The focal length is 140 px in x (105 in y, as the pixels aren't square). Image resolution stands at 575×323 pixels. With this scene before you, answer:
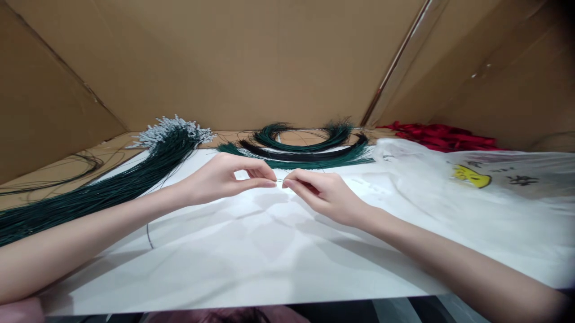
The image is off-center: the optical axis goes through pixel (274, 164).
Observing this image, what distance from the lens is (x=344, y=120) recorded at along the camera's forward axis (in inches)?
20.93

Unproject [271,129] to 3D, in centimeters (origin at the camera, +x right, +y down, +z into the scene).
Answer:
(-1.1, -16.8, 50.8)

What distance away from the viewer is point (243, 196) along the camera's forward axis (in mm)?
278

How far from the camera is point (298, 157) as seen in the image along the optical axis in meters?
0.398

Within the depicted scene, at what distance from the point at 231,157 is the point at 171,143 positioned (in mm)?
357

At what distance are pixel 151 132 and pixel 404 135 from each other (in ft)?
2.815

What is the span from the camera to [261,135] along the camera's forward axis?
48.1 centimetres

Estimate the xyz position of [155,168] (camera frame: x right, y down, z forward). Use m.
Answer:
(-0.268, 0.012, 0.317)

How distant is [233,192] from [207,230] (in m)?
0.126

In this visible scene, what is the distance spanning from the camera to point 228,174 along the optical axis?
0.157m

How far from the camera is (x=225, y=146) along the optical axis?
452 millimetres

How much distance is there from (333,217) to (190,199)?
0.162 meters

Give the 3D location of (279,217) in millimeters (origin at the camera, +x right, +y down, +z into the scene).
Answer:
(8, 119, 240)

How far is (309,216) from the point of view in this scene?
0.792 ft

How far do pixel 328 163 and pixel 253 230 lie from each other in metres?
0.268

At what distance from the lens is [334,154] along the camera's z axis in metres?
0.409

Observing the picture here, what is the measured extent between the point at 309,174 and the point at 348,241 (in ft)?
0.479

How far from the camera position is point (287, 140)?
1.634ft
